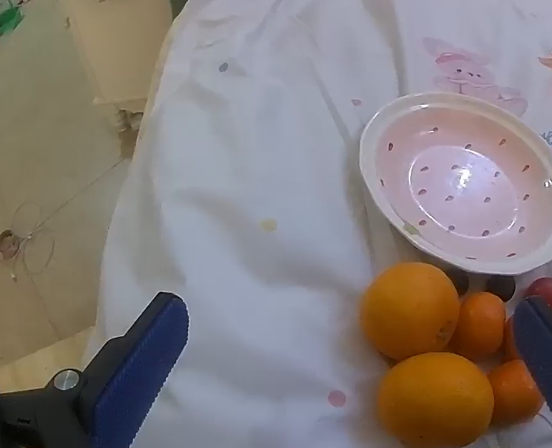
Ranking point x=97, y=101 and point x=366, y=227 by distance from the camera, which comes out farther? -> point x=97, y=101
which is nearer, point x=64, y=321 or point x=424, y=60 -> point x=424, y=60
Tell which is farther away: point x=90, y=293 or point x=77, y=92. -> point x=77, y=92
